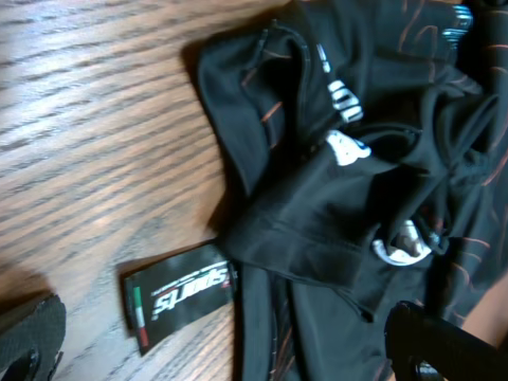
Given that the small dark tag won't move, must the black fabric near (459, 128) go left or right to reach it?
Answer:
Left.
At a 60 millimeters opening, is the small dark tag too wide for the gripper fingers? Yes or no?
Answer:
No.
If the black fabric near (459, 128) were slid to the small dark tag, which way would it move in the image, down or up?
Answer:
Down.
